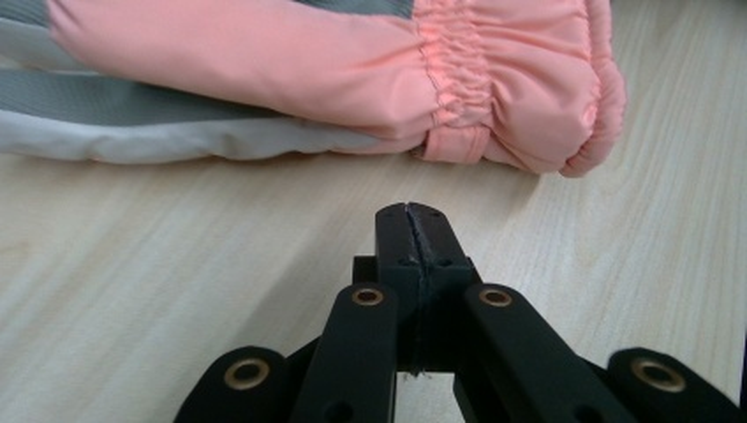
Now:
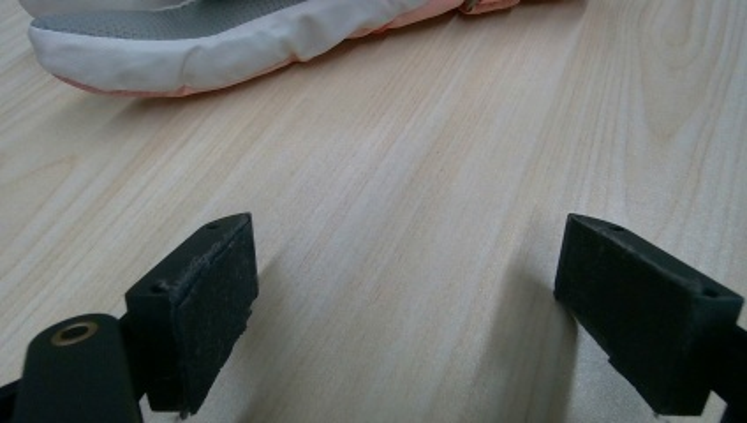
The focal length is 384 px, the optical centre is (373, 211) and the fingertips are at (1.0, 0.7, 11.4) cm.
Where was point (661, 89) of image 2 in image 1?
[591, 216]
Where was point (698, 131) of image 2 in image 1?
[613, 260]
